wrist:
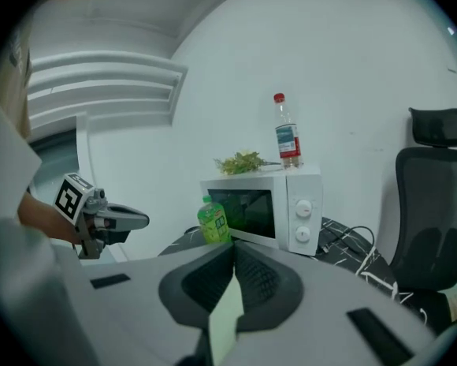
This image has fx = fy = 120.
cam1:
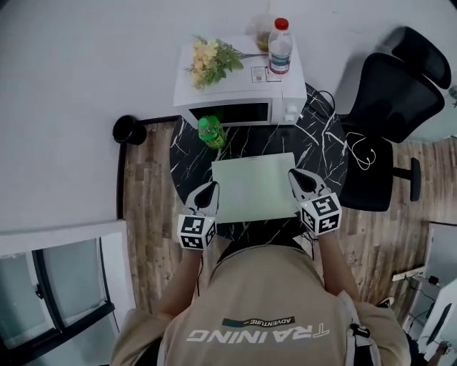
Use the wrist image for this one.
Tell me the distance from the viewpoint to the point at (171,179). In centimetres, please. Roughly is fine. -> 135
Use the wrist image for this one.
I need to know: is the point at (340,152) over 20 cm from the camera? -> Yes.
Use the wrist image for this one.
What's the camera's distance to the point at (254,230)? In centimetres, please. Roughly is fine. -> 39
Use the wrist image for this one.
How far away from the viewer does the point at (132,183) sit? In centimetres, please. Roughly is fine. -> 106
